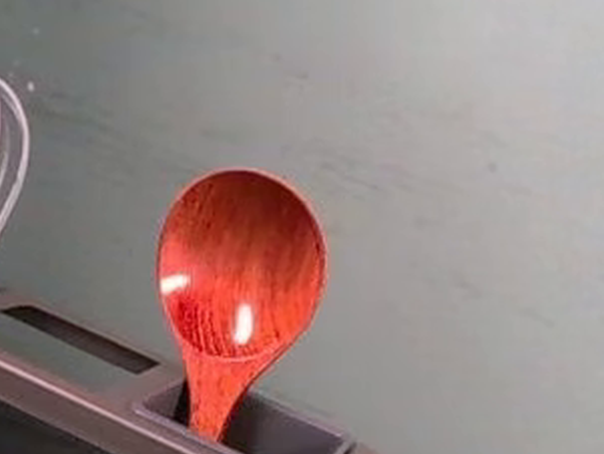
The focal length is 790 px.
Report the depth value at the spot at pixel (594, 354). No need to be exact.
From the look of it, the spot at pixel (594, 354) is 30 inches from the camera.
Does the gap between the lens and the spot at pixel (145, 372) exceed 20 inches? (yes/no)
no
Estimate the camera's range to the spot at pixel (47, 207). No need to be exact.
Seen from the camera, the spot at pixel (47, 207) lies at a depth of 36 inches.
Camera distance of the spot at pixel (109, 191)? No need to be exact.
The spot at pixel (109, 191) sits 35 inches from the camera.
